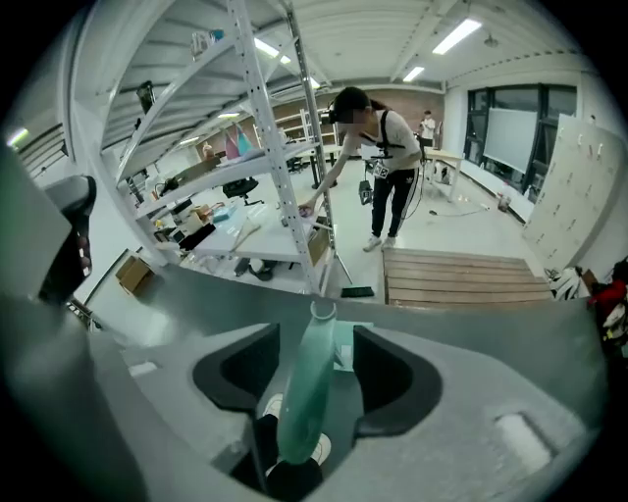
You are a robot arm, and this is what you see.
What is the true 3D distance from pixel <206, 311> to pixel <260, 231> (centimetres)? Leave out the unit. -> 68.0
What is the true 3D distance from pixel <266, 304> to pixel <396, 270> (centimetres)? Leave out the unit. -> 97.3
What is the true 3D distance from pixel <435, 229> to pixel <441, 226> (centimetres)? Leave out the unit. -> 13.1
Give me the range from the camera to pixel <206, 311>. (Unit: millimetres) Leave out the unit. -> 861
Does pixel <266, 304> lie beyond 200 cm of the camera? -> no
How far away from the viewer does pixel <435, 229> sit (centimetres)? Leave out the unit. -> 152.0
